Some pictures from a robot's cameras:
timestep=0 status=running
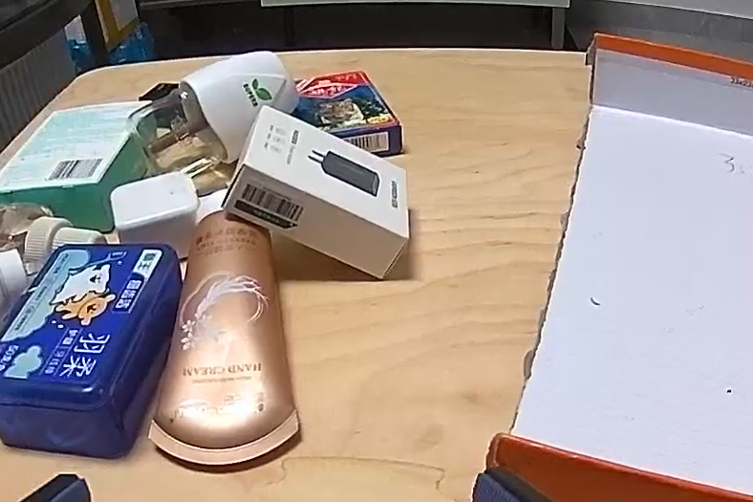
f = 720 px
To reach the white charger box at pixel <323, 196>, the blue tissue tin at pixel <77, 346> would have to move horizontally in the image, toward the right.
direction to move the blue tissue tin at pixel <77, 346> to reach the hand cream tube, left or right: right
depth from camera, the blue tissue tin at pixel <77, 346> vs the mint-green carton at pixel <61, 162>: closer
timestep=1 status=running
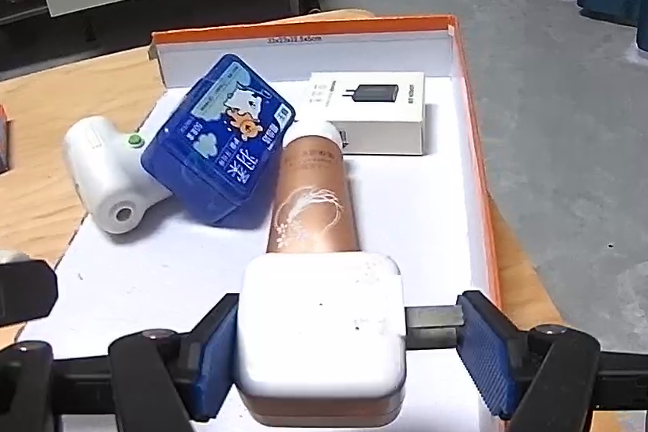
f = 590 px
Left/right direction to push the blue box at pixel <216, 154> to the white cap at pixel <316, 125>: right.
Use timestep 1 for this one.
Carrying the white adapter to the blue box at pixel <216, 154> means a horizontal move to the left in the frame.
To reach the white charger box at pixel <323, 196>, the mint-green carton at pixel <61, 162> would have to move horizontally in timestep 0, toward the right.
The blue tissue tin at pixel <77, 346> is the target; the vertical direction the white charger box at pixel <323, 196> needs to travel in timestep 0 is down.
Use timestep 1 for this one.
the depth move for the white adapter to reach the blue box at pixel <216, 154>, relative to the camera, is farther
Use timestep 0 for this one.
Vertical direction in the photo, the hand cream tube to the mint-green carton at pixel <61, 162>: up.
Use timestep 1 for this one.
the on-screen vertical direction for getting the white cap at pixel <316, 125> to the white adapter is down
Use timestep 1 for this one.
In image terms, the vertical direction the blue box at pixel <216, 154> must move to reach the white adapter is down.
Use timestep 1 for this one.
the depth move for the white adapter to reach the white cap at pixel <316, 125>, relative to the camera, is farther
